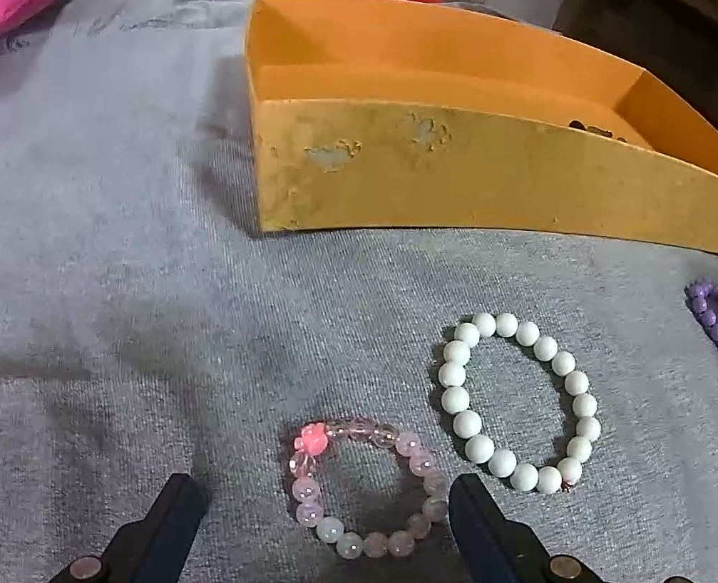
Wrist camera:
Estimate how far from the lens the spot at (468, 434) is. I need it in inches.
5.3in

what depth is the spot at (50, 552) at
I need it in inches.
3.6in

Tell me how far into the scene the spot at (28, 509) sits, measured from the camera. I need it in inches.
3.9in

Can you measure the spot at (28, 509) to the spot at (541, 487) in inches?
6.8in

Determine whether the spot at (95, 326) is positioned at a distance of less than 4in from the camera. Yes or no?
no

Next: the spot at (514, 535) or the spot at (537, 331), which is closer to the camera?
the spot at (514, 535)

